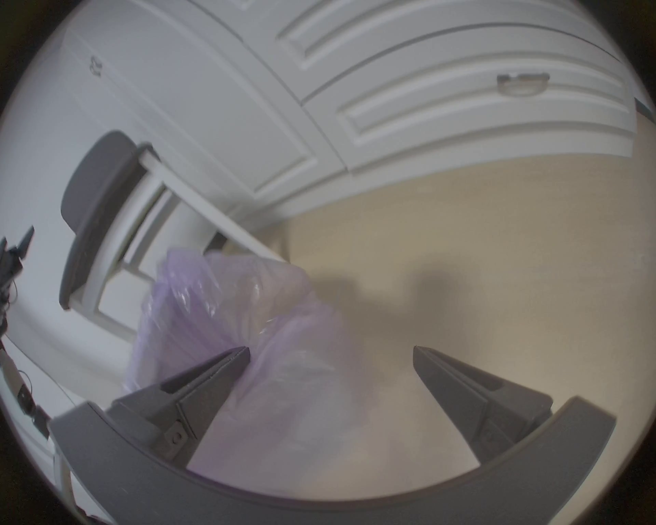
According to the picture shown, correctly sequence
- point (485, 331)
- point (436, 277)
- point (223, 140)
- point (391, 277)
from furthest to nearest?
1. point (223, 140)
2. point (391, 277)
3. point (436, 277)
4. point (485, 331)

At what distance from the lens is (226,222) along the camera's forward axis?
334 millimetres

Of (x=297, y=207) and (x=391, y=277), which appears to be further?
(x=297, y=207)

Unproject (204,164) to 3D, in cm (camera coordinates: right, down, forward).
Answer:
(-41.9, -33.2, 47.6)

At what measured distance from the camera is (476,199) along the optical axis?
242 millimetres

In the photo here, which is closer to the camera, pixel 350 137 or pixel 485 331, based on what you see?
pixel 485 331

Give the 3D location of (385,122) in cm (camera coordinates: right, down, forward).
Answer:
(10.8, -26.2, 27.0)

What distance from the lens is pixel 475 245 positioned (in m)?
0.212

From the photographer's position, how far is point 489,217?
0.706 ft

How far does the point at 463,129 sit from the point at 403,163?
143 millimetres

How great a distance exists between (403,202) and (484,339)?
0.288m

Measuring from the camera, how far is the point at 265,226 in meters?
0.745

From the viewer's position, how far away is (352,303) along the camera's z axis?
0.292 meters

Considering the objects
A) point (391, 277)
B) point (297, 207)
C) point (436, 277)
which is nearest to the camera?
point (436, 277)

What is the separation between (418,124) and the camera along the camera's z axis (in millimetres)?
250

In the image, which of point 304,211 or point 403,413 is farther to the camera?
point 304,211

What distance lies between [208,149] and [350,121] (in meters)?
0.432

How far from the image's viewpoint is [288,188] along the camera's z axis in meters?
0.498

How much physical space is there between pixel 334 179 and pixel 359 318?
0.347m

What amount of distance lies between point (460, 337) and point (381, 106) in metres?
0.379

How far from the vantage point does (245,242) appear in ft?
1.205

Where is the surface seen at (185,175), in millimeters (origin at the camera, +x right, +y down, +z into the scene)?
(-567, -348, 540)

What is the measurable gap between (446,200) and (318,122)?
29.5 centimetres
